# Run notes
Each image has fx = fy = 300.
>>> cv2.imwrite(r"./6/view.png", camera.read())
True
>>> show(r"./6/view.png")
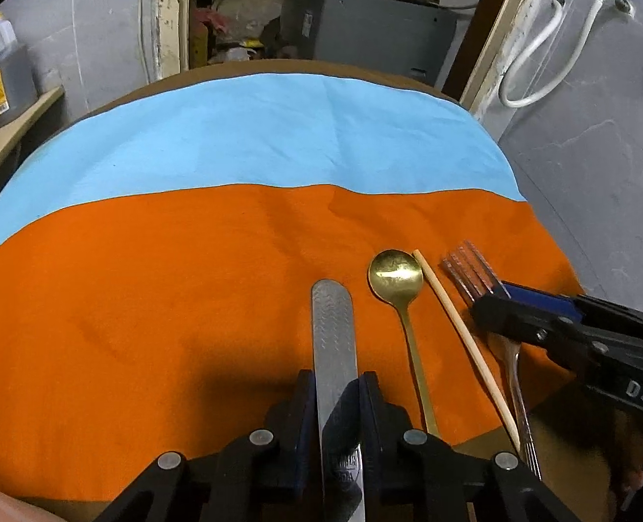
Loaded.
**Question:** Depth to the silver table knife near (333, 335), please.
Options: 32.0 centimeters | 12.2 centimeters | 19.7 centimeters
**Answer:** 12.2 centimeters

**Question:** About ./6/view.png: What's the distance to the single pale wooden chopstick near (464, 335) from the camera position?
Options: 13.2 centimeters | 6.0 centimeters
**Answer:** 13.2 centimeters

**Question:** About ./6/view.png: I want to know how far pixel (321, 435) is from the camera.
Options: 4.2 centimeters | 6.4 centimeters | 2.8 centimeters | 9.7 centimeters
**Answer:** 9.7 centimeters

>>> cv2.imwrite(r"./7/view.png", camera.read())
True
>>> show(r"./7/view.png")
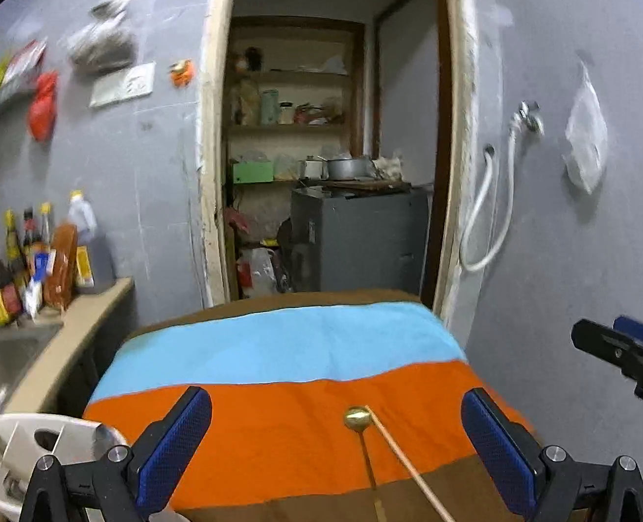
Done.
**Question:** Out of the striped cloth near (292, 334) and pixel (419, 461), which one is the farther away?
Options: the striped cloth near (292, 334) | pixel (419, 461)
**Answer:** the striped cloth near (292, 334)

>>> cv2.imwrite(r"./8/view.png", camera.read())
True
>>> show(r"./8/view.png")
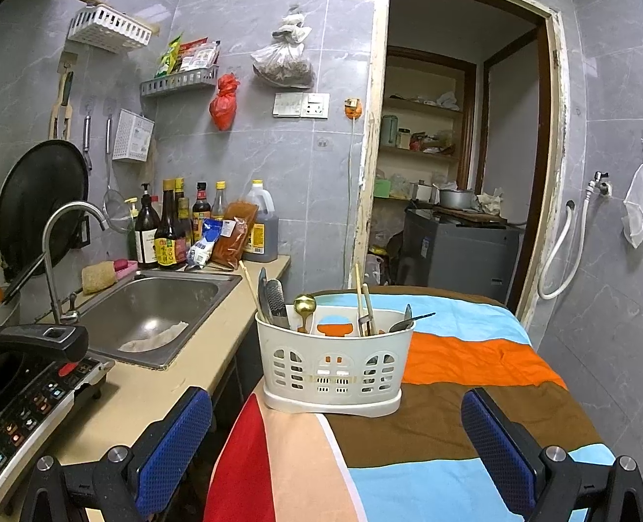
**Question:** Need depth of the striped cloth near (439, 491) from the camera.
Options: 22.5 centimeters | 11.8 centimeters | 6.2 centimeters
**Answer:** 22.5 centimeters

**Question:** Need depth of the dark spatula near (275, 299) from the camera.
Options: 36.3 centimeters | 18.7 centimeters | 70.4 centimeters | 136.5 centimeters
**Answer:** 36.3 centimeters

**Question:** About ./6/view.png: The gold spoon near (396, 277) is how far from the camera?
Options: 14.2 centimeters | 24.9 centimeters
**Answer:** 14.2 centimeters

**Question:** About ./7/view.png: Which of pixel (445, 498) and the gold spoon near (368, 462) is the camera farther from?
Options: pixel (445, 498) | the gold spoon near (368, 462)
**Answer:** the gold spoon near (368, 462)

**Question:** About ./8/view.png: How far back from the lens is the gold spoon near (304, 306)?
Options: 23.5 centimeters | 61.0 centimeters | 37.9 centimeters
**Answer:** 37.9 centimeters

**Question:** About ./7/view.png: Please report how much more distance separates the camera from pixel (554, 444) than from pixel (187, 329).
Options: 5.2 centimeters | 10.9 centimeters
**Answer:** 10.9 centimeters

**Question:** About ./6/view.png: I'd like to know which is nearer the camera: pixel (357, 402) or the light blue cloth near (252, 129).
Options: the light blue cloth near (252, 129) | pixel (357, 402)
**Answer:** pixel (357, 402)

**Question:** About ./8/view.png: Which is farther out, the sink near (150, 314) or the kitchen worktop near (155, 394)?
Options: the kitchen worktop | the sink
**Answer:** the sink

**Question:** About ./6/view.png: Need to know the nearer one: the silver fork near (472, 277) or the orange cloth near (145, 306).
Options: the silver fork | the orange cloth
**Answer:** the orange cloth

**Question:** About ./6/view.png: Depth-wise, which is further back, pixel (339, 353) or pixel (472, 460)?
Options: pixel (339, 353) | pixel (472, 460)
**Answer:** pixel (339, 353)

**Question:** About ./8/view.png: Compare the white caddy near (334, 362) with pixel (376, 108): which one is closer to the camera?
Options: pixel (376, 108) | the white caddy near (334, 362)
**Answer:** the white caddy near (334, 362)

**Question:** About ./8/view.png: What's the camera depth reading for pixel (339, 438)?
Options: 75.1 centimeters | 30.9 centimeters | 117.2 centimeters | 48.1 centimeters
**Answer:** 30.9 centimeters

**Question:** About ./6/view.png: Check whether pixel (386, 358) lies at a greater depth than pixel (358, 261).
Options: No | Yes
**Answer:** No

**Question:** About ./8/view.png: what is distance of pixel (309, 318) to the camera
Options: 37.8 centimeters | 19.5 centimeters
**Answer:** 37.8 centimeters

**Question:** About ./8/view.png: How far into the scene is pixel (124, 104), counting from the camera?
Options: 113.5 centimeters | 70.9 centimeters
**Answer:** 70.9 centimeters

